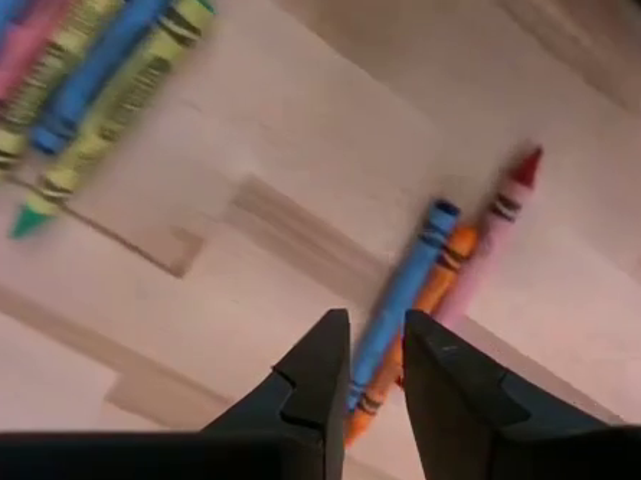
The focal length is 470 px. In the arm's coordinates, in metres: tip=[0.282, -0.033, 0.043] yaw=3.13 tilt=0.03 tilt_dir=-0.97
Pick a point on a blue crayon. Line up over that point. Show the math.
Blue crayon: pixel (408, 281)
Spot straight below the gripper: (374, 262)
Offset right in the image ~ 0.011 m
Offset up in the image ~ -0.005 m
Image right, in the arm's axes = (cos(yaw), sin(yaw)) = (cos(3.13), sin(3.13)) = (-1.000, 0.012)
Image up, in the arm's axes = (-sin(yaw), cos(yaw)) = (-0.012, -1.000)
Move = offset right * image right + offset up * image up = 0.011 * (-1.000, 0.012) + (-0.005) * (-0.012, -1.000) = (-0.011, 0.005) m
Goal = tip + move = (0.282, -0.033) + (-0.011, 0.005) = (0.271, -0.028) m
Distance to move = sqrt((-0.011)**2 + 0.005**2) = 0.012 m
Already lined up (within 0.02 m)? 0.012 < 0.02, so yes
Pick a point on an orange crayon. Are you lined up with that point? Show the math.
Orange crayon: pixel (463, 240)
Spot straight below the gripper: (374, 262)
Offset right in the image ~ 0.027 m
Offset up in the image ~ 0.009 m
Image right, in the arm's axes = (cos(yaw), sin(yaw)) = (cos(3.13), sin(3.13)) = (-1.000, 0.012)
Image up, in the arm's axes = (-sin(yaw), cos(yaw)) = (-0.012, -1.000)
Move = offset right * image right + offset up * image up = 0.027 * (-1.000, 0.012) + 0.009 * (-0.012, -1.000) = (-0.027, -0.009) m
Goal = tip + move = (0.282, -0.033) + (-0.027, -0.009) = (0.255, -0.042) m
Distance to move = sqrt((-0.027)**2 + (-0.009)**2) = 0.028 m
Lined up (within 0.02 m)? 0.028 >= 0.02, so no
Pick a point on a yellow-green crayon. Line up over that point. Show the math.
Yellow-green crayon: pixel (123, 92)
Spot straight below the gripper: (374, 262)
Offset right in the image ~ -0.072 m
Offset up in the image ~ 0.054 m
Image right, in the arm's axes = (cos(yaw), sin(yaw)) = (cos(3.13), sin(3.13)) = (-1.000, 0.012)
Image up, in the arm's axes = (-sin(yaw), cos(yaw)) = (-0.012, -1.000)
Move = offset right * image right + offset up * image up = -0.072 * (-1.000, 0.012) + 0.054 * (-0.012, -1.000) = (0.071, -0.055) m
Goal = tip + move = (0.282, -0.033) + (0.071, -0.055) = (0.353, -0.088) m
Distance to move = sqrt(0.071**2 + (-0.055)**2) = 0.090 m
Already lined up (within 0.02 m)? 0.090 >= 0.02, so no
